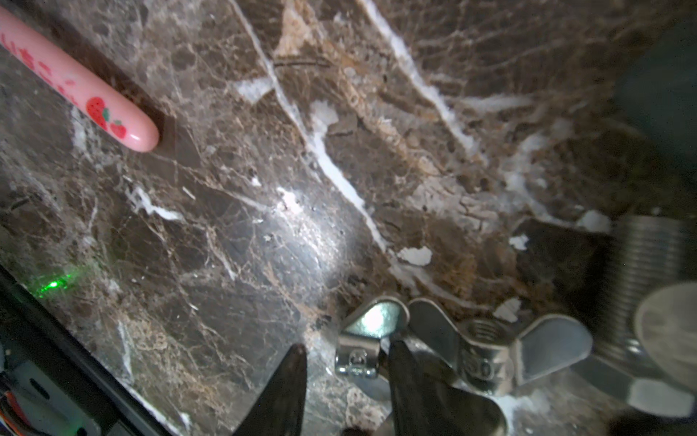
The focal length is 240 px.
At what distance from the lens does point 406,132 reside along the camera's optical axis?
8.7 centimetres

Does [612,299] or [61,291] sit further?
[61,291]

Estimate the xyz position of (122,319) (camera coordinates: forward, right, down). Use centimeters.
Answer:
(13.6, -12.6, 5.4)

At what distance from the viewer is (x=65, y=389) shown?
144 millimetres

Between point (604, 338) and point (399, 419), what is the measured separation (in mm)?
68

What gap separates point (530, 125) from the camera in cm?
7.9

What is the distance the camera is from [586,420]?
0.313ft

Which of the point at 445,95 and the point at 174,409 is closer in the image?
the point at 445,95

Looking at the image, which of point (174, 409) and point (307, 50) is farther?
point (174, 409)

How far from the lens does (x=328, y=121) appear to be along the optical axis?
9.1cm

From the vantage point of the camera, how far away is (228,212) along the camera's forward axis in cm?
10.8

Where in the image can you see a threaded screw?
[649,264]

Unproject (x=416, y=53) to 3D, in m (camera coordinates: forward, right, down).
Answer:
(0.081, 0.022, -0.050)

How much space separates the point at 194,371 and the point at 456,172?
0.527 ft

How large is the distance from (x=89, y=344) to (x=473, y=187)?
0.224 meters

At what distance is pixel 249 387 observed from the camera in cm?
12.7

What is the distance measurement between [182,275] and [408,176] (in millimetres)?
116

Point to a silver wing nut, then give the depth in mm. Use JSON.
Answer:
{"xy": [358, 340], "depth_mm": 91}

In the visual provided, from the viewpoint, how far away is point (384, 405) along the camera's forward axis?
0.112 metres
